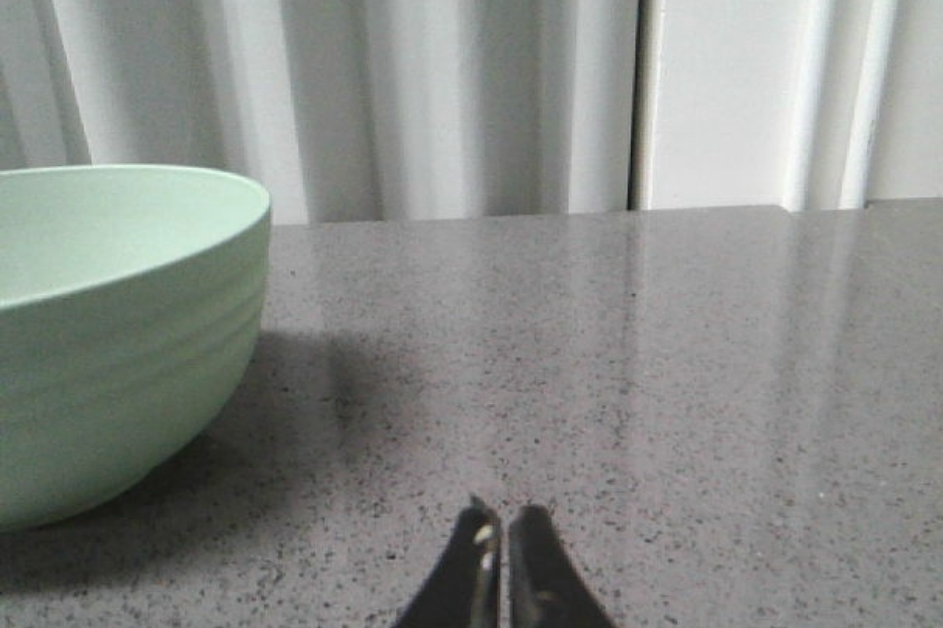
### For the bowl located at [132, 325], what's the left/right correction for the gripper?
4.1 inches to the left.

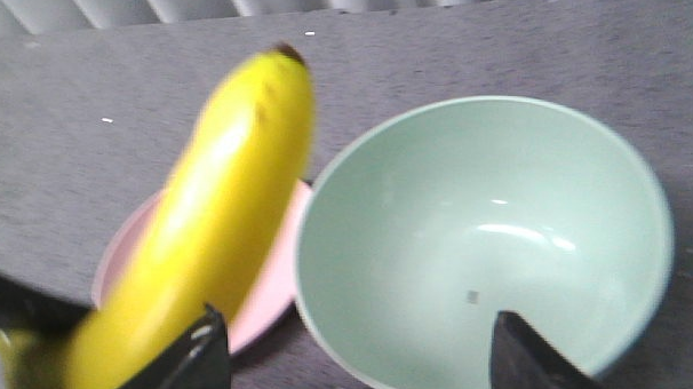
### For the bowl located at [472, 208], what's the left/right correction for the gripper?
3.3 inches to the right.

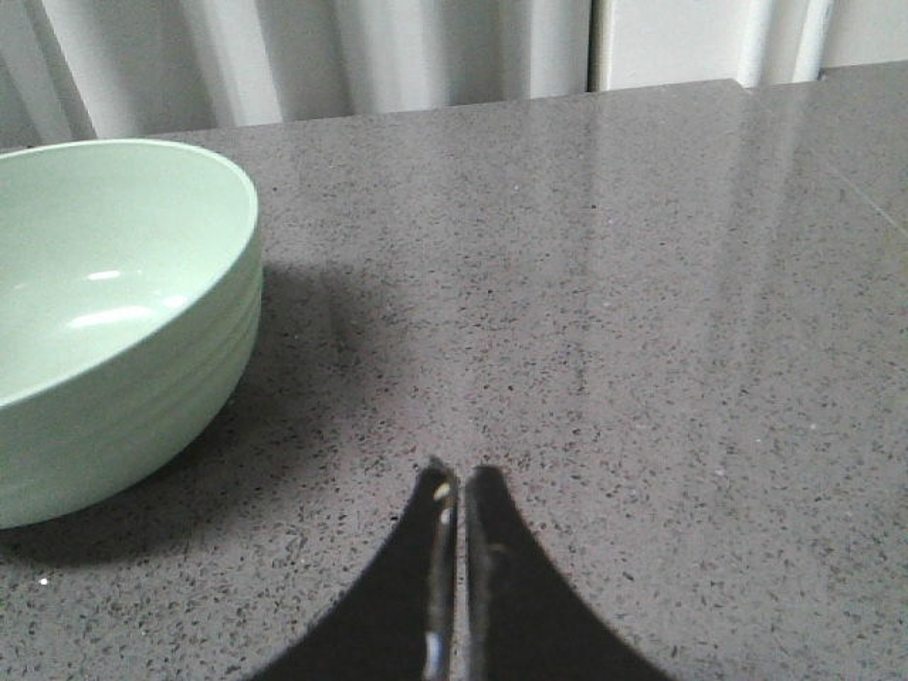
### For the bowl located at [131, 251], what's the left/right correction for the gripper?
6.4 inches to the left.

